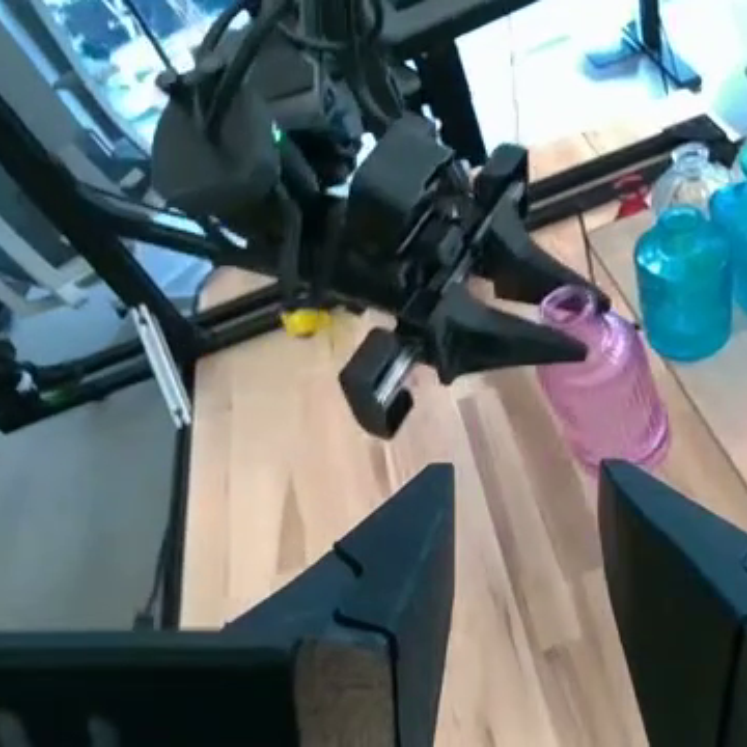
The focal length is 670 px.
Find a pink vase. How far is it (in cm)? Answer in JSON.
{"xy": [606, 384], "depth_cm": 35.6}
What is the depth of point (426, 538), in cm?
7.6
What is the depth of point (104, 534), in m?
1.888
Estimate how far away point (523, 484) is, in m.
0.636
